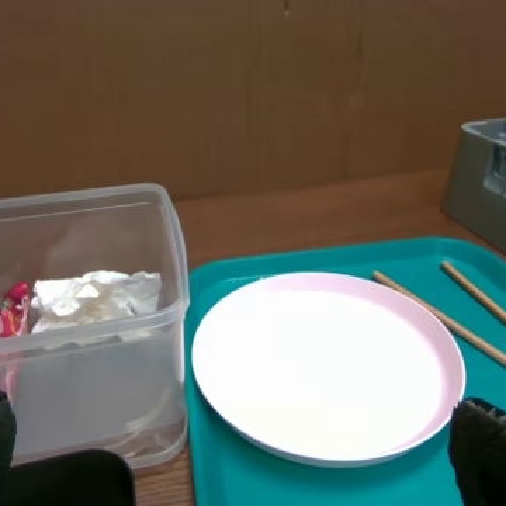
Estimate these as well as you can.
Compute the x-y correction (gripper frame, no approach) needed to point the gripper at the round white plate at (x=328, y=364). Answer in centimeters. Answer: right: 6.8, down: 14.8
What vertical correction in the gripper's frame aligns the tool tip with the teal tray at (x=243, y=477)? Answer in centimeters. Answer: down: 16.1
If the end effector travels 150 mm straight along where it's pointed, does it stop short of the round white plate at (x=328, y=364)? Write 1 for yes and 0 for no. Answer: 1
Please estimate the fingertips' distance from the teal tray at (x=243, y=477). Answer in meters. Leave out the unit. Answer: 0.195
